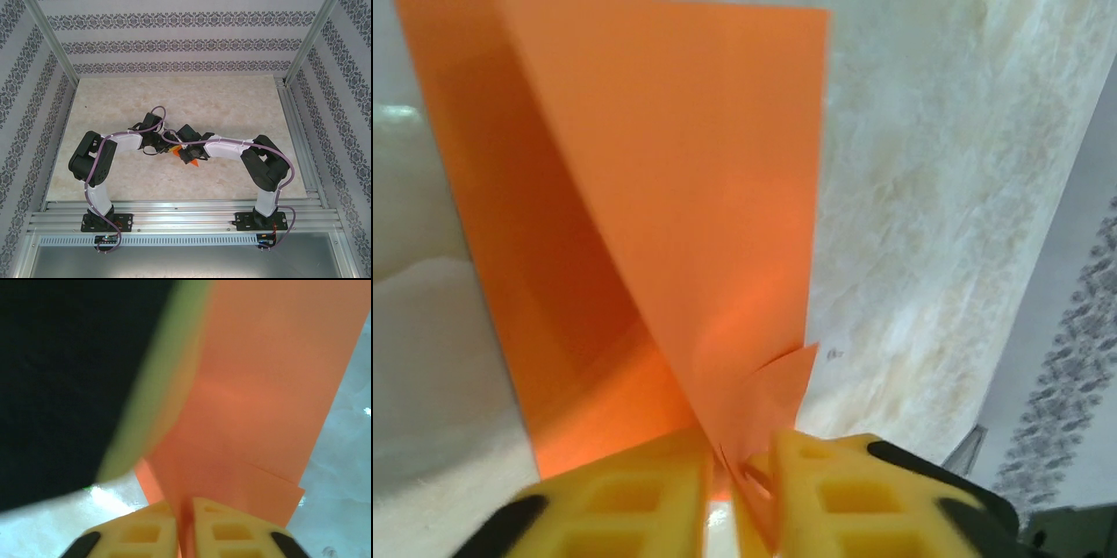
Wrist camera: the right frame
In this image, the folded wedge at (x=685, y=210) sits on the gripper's left.
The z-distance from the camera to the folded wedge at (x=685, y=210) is 10.5 centimeters.
